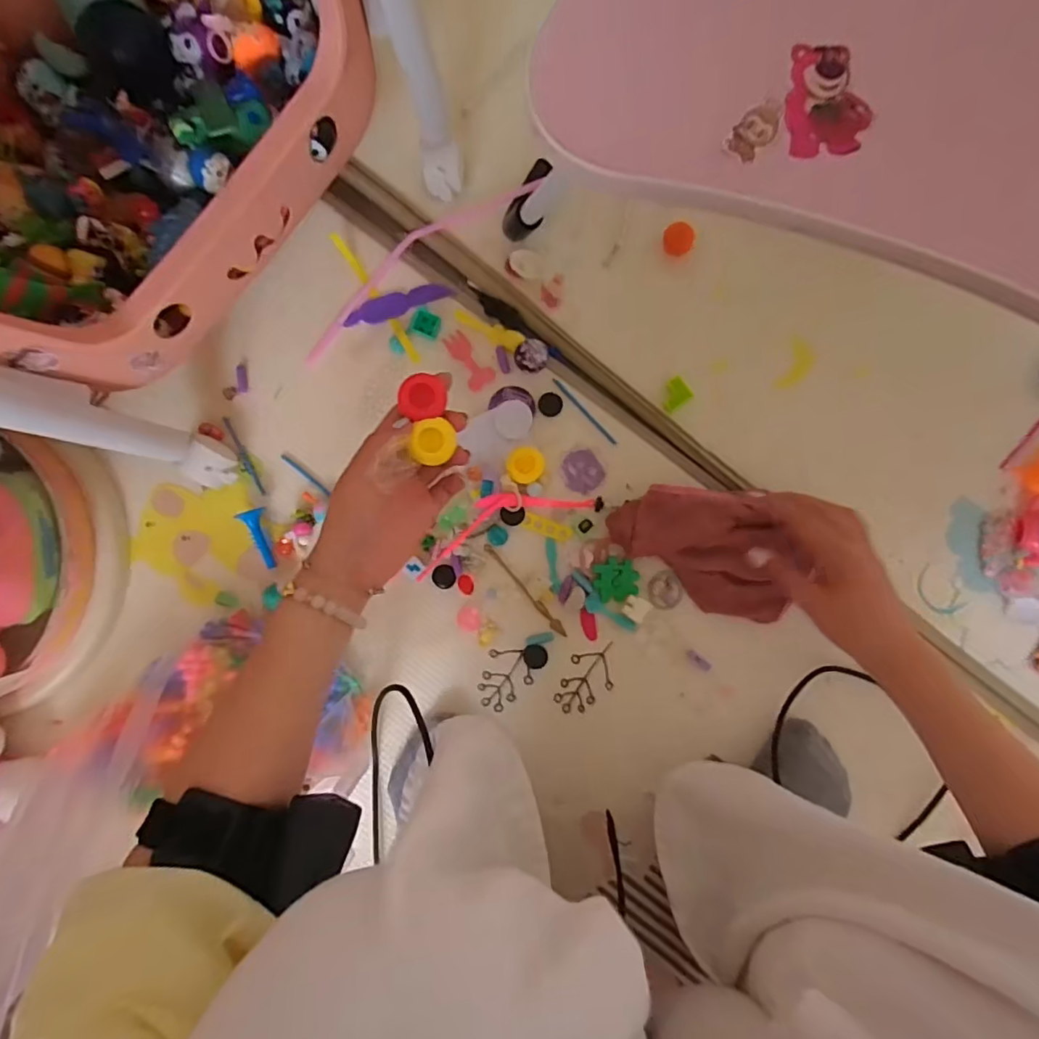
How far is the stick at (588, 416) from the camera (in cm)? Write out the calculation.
Edge pixels: (553, 378), (615, 446)
Physical span ~ 8.0 cm
Span in pixels = sqrt((615 - 553)**2 + (446 - 378)**2) = 92 px
Focal length ~ 560 px
Distance = focal length * physical span / span in pixels = 560 * 8.0 / 92 = 48.7 cm
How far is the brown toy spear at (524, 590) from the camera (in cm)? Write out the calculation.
Edge pixels: (486, 543), (565, 636)
Physical span ~ 10.7 cm
Span in pixels = sqrt((565 - 486)**2 + (636 - 543)**2) = 122 px
Distance = focal length * physical span / span in pixels = 560 * 10.7 / 122 = 49.1 cm
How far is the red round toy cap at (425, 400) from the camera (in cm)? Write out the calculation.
Edge pixels: (396, 398), (448, 398)
Physical span ~ 3.3 cm
Span in pixels = 448 - 396 = 52 px
Distance = focal length * physical span / span in pixels = 560 * 3.3 / 52 = 35.5 cm
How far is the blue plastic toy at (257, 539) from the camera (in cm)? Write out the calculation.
Edge pixels: (242, 512), (276, 568)
Physical span ~ 5.7 cm
Span in pixels = sqrt((276 - 242)**2 + (568 - 512)**2) = 66 px
Distance = focal length * physical span / span in pixels = 560 * 5.7 / 66 = 48.4 cm
